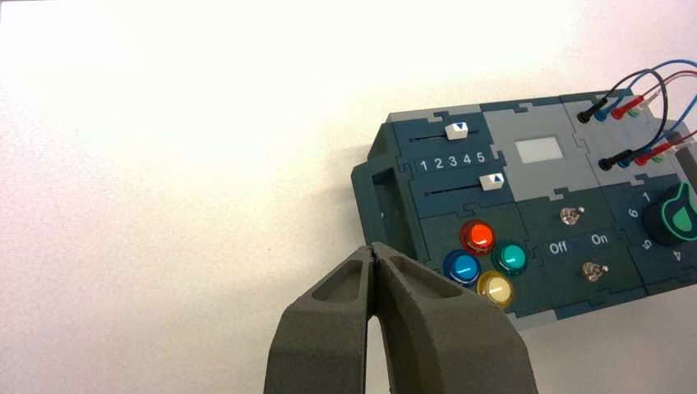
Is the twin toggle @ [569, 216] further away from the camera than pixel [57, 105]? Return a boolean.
False
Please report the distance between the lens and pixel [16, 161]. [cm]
36.7
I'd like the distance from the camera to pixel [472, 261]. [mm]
304
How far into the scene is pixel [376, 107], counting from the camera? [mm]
453
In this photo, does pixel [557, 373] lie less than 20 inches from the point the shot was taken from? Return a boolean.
True
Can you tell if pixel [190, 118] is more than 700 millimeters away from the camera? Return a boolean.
False
